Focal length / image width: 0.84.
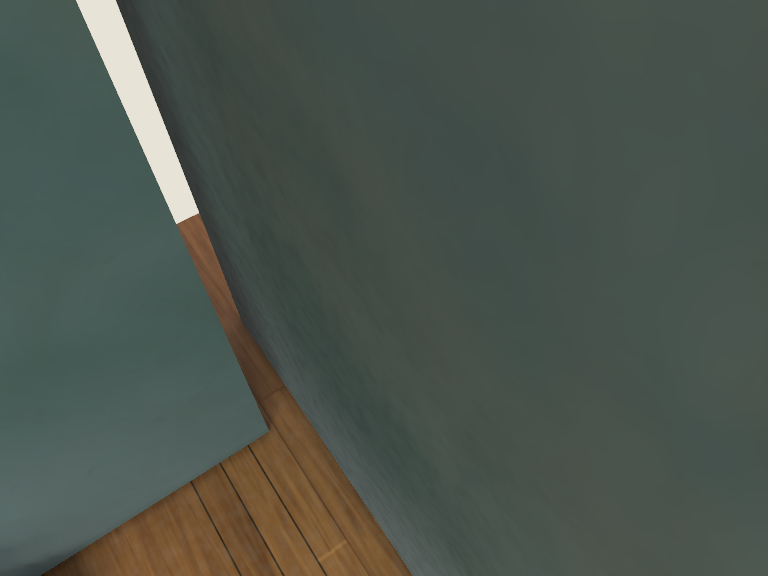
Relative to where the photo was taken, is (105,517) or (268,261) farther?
(105,517)

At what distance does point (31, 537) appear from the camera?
218.7cm

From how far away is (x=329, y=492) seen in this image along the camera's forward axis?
8.411ft

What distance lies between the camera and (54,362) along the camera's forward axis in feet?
5.445

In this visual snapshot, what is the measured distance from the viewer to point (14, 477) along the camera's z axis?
1899 mm

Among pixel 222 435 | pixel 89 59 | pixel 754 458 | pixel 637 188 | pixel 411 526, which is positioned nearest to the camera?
pixel 637 188

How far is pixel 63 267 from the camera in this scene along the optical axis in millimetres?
1462

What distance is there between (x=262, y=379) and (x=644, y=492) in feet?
7.733

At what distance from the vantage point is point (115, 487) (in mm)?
2284

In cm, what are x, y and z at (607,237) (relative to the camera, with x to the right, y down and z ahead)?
(16.5, -3.7, 48.1)

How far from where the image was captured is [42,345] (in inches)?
62.71

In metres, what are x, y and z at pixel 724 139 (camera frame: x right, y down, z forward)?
(0.186, -0.081, 0.355)

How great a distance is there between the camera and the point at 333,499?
2.548m

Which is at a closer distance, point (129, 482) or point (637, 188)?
point (637, 188)

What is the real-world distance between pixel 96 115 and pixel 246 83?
0.378 meters

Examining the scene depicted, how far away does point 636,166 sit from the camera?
1.381 feet

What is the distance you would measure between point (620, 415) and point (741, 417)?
0.468 ft

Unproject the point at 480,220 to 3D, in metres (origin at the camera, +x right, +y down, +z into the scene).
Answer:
(0.094, -0.065, 0.631)

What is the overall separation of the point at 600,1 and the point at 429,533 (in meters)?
1.534

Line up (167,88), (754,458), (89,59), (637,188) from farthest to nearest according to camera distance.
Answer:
(167,88) → (89,59) → (754,458) → (637,188)

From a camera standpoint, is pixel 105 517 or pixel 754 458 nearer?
pixel 754 458

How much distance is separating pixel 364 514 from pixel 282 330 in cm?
89.0

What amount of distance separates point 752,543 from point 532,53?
41.9cm
